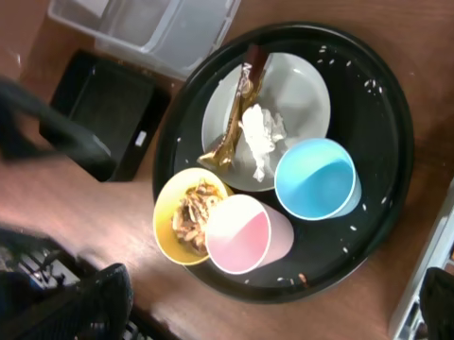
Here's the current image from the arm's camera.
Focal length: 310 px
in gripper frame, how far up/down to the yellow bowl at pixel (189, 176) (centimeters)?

10.8 down

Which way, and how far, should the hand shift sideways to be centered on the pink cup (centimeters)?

2.9 left

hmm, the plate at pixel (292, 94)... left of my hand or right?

right

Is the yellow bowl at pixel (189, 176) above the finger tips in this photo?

yes

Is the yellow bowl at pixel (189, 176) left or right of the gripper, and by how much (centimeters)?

11.6 left

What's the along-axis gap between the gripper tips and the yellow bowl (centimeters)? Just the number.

29.9

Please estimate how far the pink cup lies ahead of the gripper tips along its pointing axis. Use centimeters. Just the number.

22.7

